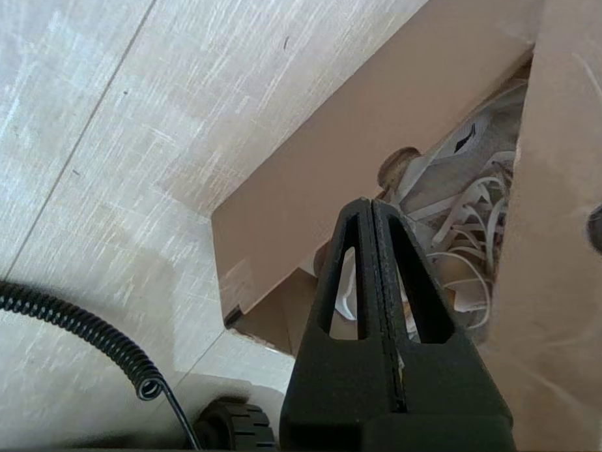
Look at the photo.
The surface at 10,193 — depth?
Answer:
Maybe 0.332m.
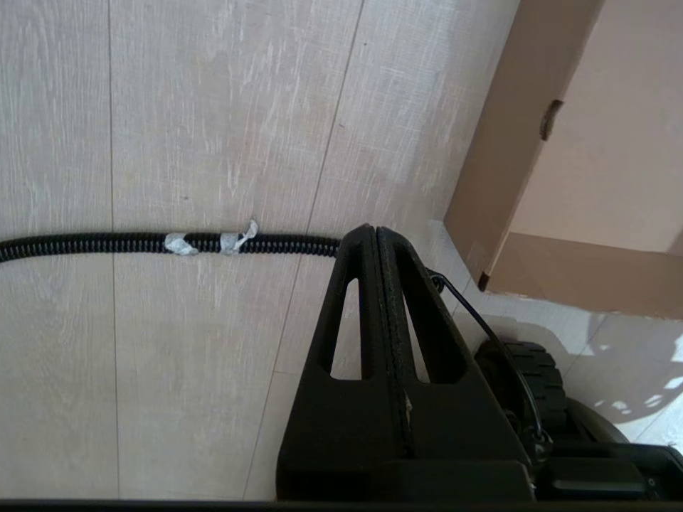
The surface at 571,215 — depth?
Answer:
Maybe 0.509m.
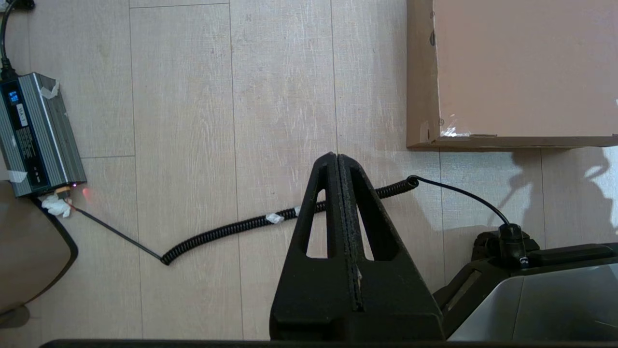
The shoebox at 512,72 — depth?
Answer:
Maybe 0.483m.
